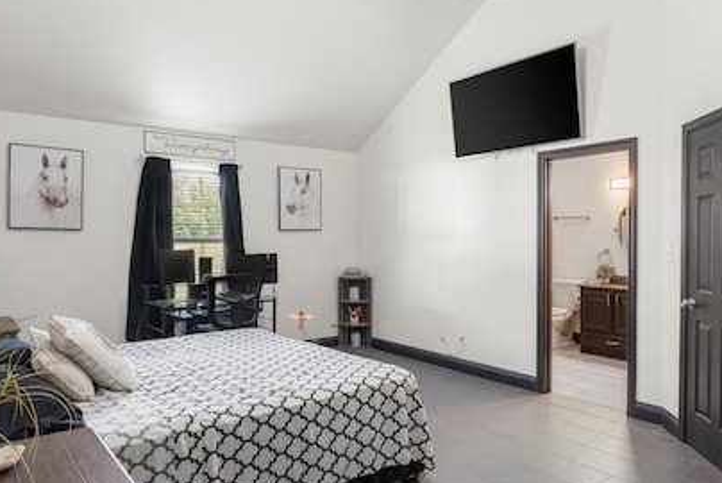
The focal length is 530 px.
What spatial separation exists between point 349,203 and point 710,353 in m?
4.36

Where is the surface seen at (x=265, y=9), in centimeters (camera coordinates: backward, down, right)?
(-443, -193, -80)

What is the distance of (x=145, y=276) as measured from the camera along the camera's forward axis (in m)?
5.07

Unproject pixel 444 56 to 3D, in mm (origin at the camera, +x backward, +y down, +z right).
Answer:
(-5573, -1930, 861)

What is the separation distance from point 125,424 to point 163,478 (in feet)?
0.86

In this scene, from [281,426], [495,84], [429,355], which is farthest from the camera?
[429,355]

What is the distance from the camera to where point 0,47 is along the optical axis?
13.0 ft

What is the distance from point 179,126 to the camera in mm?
5372

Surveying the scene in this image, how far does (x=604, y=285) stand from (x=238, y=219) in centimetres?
424

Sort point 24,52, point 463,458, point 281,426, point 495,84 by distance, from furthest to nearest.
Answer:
point 495,84 > point 24,52 > point 463,458 > point 281,426

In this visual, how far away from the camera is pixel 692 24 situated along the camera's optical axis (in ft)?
11.6

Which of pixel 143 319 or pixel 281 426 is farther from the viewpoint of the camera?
pixel 143 319

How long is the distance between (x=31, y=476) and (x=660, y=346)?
3.98 meters

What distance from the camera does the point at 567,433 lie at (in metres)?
3.73

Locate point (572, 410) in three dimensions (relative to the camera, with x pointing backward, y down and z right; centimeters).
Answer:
(-423, 134, 167)

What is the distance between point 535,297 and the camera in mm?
4689

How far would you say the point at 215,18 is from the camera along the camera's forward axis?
434 centimetres

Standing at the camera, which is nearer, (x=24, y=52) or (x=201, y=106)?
(x=24, y=52)

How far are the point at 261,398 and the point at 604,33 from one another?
3794 millimetres

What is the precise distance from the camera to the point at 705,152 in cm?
338

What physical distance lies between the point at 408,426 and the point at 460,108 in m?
3.36

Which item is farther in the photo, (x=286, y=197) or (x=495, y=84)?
(x=286, y=197)

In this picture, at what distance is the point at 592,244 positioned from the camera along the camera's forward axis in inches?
273
